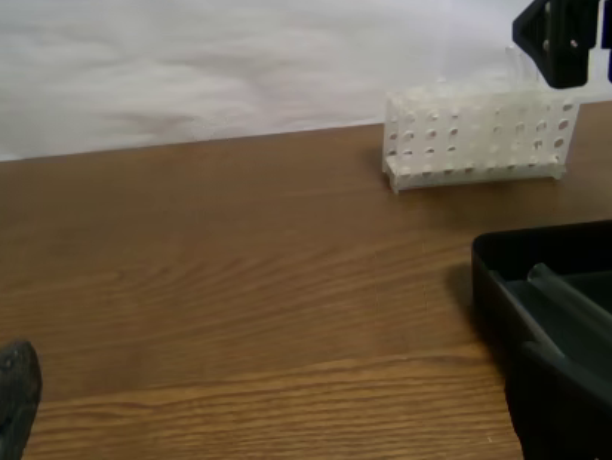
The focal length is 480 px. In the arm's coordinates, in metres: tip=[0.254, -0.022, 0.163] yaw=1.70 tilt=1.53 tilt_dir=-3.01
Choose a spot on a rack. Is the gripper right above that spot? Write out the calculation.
Rack: pixel (480, 141)
Where the gripper would land: below the image
Error right in the image ~ 0.175 m
Error up in the image ~ 0.378 m
Image right, in the arm's axes = (cos(yaw), sin(yaw)) = (cos(1.70), sin(1.70)) = (-0.129, 0.992)
Image up, in the arm's axes = (-sin(yaw), cos(yaw)) = (-0.992, -0.129)
Move = error right * image right + error up * image up = 0.175 * (-0.129, 0.992) + 0.378 * (-0.992, -0.129) = (-0.398, 0.125) m
Target = tip + move = (0.254, -0.022) + (-0.398, 0.125) = (-0.144, 0.103) m
Length of the move = sqrt((-0.398)**2 + 0.125**2) = 0.417 m
Lined up (within 0.02 m)? 0.417 >= 0.02, so no
